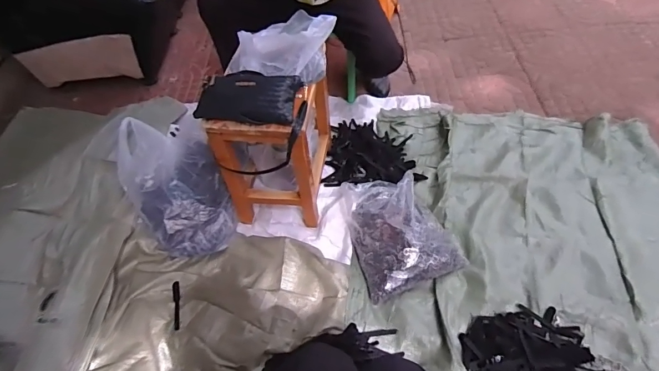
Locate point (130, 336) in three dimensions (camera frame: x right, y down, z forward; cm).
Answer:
(-45.8, 34.6, 91.8)

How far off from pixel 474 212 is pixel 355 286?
1.258 ft

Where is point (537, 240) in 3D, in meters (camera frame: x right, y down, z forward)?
(0.519, 0.138, 0.997)

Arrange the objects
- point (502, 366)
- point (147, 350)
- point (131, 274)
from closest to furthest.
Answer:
point (502, 366)
point (147, 350)
point (131, 274)

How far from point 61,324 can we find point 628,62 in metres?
1.82

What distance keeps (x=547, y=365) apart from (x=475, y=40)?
3.786ft

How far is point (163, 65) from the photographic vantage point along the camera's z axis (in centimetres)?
156.8

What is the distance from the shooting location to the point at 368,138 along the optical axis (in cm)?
121.5

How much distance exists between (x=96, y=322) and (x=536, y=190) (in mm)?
1150

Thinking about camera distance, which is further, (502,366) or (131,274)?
(131,274)

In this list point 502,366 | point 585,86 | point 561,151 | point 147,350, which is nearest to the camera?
point 502,366

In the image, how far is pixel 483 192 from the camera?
1104 mm

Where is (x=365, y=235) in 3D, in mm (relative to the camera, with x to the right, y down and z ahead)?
(90, 125, 1007)

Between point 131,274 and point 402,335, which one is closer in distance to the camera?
point 402,335

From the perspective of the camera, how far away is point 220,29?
3.753 ft

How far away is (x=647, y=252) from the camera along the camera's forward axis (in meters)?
0.95

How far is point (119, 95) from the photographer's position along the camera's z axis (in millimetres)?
1491

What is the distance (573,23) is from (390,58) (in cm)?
87.9

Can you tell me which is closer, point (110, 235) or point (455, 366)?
point (455, 366)

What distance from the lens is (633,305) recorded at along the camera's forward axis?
2.878 ft

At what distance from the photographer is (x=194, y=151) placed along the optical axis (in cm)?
107.2

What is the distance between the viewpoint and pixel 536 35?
58.33 inches

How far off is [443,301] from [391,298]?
117 mm
